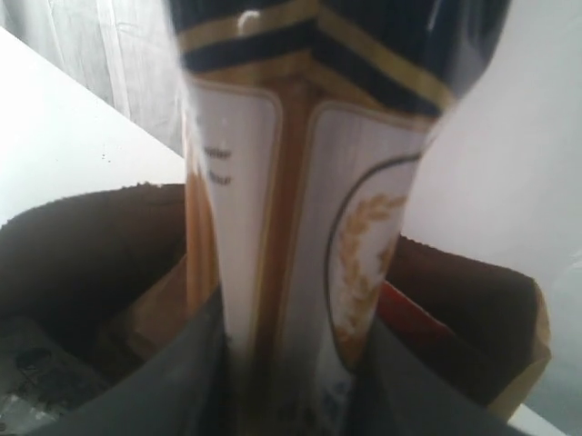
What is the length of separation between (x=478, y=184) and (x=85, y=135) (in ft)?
1.728

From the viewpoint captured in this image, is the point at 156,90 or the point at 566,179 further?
the point at 156,90

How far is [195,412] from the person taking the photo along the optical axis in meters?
0.064

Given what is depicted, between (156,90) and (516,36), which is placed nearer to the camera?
(516,36)

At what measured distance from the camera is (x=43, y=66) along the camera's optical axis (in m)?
0.792

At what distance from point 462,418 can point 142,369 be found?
5.1 cm

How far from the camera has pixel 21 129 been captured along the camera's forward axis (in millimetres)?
641

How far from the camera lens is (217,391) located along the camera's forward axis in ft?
0.267

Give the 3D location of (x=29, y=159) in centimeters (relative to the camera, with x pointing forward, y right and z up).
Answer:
(59.4, -34.2, 5.2)

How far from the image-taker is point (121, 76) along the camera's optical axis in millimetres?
924

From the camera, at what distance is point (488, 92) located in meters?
0.380

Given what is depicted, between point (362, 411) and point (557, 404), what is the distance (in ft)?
1.601

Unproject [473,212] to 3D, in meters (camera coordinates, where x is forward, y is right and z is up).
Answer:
(0.436, 0.177, -0.013)

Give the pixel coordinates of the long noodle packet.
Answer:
[300,209]

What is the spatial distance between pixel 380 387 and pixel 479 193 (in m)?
0.388

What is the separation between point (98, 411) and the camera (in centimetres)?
6.3

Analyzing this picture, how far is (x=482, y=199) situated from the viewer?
0.424 m

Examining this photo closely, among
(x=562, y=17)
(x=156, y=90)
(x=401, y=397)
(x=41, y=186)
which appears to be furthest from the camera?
(x=156, y=90)
